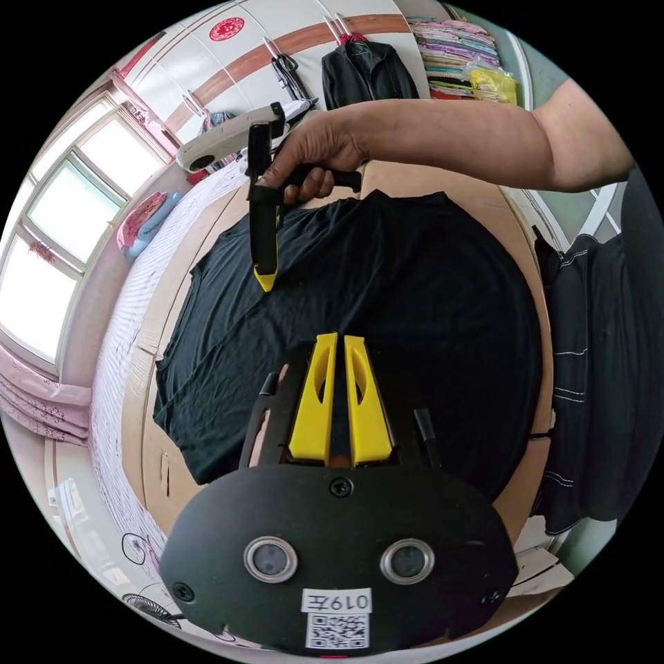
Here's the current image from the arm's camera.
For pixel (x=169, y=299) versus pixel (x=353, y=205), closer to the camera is pixel (x=353, y=205).
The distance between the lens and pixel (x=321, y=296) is 262 mm.
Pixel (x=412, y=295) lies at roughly 226 mm from the camera.
